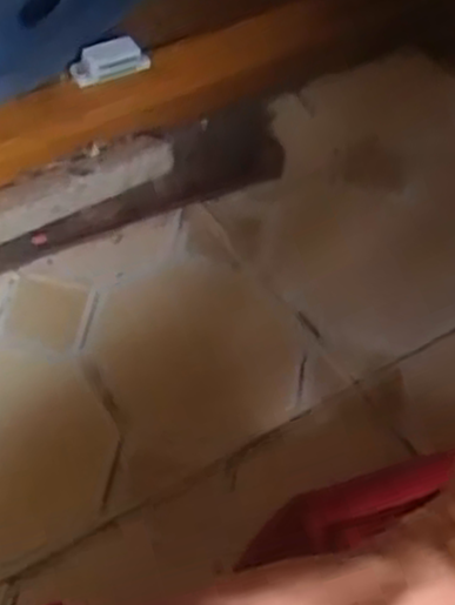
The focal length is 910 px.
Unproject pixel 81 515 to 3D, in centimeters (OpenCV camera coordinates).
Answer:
(-5.8, 8.3, 36.4)

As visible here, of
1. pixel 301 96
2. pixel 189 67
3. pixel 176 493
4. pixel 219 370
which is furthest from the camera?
pixel 301 96

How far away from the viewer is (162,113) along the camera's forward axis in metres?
0.47

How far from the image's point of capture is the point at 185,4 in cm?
50.9

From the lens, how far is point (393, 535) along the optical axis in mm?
230

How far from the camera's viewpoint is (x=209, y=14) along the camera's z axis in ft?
1.68

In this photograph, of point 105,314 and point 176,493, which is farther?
point 105,314

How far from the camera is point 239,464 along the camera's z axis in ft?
1.28

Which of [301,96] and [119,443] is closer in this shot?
[119,443]

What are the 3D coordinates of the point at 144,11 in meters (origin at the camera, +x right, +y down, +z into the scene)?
(-0.046, -0.163, 0.492)

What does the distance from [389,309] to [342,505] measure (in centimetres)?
13.5

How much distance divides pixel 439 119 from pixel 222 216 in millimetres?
154

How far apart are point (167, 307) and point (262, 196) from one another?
0.09 m

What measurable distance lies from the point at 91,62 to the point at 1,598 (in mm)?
249

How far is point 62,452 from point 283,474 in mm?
92

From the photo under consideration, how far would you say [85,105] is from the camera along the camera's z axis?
441 mm

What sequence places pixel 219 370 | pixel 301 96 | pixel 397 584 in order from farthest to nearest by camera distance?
pixel 301 96, pixel 219 370, pixel 397 584

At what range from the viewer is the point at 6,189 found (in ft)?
1.41

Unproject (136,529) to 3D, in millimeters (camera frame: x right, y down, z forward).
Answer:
(-36, 88, 364)

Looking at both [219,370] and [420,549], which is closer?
[420,549]

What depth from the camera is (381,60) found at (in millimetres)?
567

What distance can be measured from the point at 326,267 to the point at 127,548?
0.18 m

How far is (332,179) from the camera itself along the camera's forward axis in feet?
1.64
